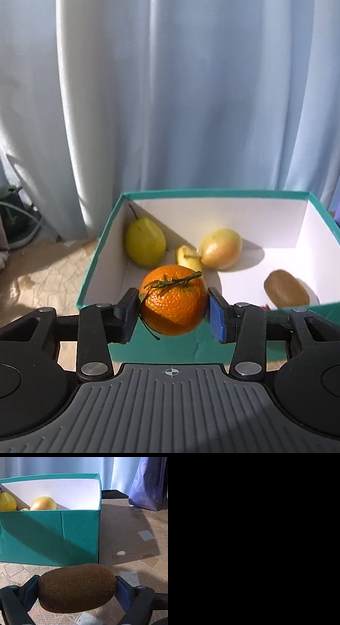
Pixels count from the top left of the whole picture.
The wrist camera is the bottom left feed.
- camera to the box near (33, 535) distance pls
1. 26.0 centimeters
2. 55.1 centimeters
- 1
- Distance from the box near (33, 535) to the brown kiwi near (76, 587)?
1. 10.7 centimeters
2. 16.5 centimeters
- 2
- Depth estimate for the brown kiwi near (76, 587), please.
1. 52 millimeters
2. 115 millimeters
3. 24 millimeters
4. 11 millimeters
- 2
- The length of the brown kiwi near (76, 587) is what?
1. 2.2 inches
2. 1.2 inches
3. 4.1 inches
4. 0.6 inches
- 1
